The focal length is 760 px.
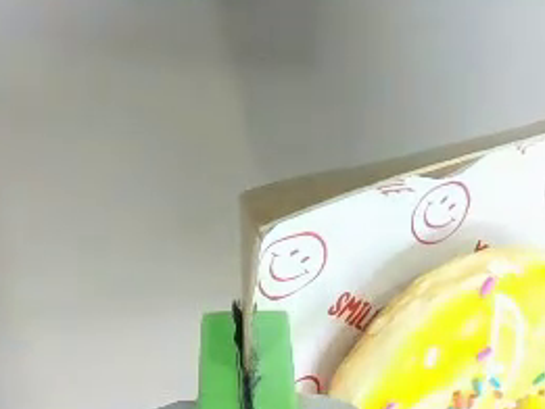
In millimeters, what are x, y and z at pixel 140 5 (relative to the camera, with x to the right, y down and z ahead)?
(-54, -81, 298)

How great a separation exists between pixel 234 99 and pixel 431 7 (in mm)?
95

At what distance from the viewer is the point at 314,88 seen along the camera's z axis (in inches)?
12.74

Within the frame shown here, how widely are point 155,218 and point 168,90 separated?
2.28 inches

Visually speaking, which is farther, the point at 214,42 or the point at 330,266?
the point at 214,42

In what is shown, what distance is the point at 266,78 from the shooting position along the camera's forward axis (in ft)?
1.045

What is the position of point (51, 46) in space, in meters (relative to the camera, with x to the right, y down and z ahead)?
(-0.091, -0.064, 0.298)

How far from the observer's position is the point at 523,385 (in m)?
0.188

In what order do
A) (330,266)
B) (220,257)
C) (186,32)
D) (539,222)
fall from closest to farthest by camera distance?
(330,266), (539,222), (186,32), (220,257)

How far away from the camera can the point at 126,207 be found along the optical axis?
32.9 centimetres

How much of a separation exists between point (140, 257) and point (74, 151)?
0.058 metres

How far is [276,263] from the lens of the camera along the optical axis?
0.157 m

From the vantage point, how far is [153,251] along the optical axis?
0.339m

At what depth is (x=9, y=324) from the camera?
0.341 m

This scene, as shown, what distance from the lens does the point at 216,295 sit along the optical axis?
352mm

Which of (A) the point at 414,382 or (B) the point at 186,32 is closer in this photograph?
(A) the point at 414,382

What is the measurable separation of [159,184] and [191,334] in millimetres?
78

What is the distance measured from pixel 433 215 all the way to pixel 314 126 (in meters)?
0.170

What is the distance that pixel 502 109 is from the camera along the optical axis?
34.1cm

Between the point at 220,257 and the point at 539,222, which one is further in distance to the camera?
the point at 220,257

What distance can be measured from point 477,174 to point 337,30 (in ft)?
0.539

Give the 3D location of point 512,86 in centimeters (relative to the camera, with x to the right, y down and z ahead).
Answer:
(11.2, -5.3, 33.7)

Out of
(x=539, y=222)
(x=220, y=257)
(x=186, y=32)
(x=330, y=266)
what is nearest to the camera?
(x=330, y=266)
